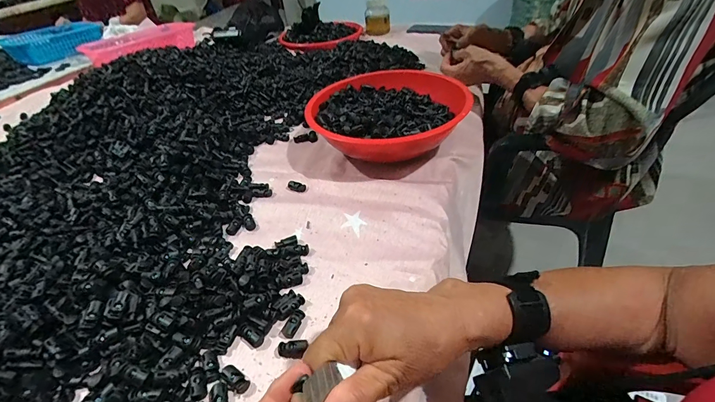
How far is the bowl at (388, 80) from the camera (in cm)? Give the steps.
Endpoints: (303, 112), (470, 112)
Physical size ~ 27.0 cm
Apparent size = 470 - 303 = 167 px
Focal length ~ 360 px
Depth = focal length * physical size / apparent size = 360 * 27.0 / 167 = 58.2 cm
